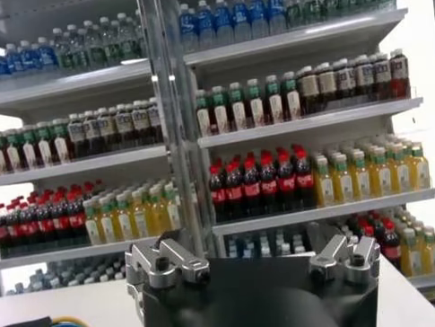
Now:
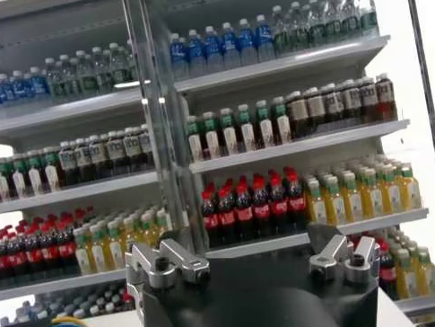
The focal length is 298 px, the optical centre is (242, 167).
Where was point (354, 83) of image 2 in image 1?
[367, 59]
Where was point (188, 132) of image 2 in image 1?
[197, 106]
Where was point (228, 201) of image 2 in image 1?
[235, 177]
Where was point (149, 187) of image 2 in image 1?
[157, 160]
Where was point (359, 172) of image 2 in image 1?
[368, 151]
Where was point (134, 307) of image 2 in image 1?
hidden
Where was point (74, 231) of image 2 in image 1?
[84, 202]
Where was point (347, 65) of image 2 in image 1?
[361, 39]
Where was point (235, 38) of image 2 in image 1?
[246, 9]
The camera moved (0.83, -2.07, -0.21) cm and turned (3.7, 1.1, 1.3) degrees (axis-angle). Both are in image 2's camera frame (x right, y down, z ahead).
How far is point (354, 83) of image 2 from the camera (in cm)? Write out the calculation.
Same point in image 1: (367, 59)
Lens distortion: small
Without the rotation = (367, 59) rotated by (-3.7, -1.1, -1.3) degrees = (356, 78)
Shift in y = 78 − 83 = -5 px, too small to triangulate
Depth by eye ≈ 118.9 cm
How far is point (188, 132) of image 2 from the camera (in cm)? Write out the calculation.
Same point in image 1: (197, 106)
Lens distortion: small
Without the rotation = (197, 106) rotated by (-3.7, -1.1, -1.3) degrees = (191, 127)
Shift in y = 127 − 132 = -5 px, too small to triangulate
Depth by eye ≈ 121.6 cm
